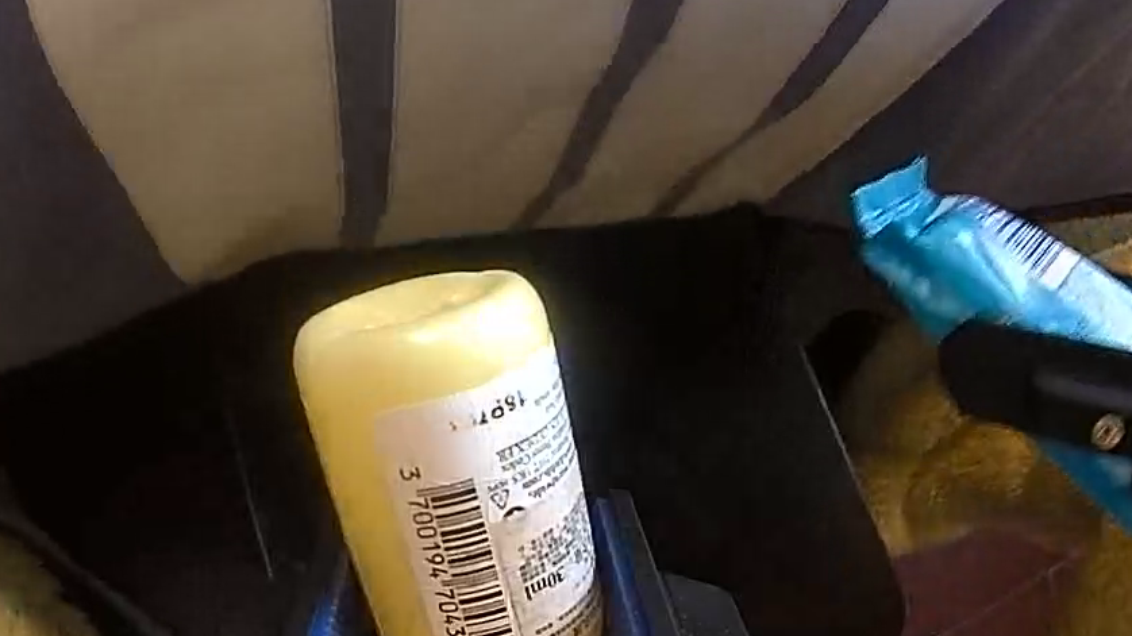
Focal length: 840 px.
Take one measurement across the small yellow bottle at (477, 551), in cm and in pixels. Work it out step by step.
Physical span ~ 2.9 cm
Edge pixels: (361, 581), (589, 524)
Apparent span = sqrt((589 - 361)**2 + (581 - 524)**2) = 235 px
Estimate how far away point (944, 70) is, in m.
0.19
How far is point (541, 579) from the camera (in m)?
0.10
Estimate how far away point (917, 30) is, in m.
0.16
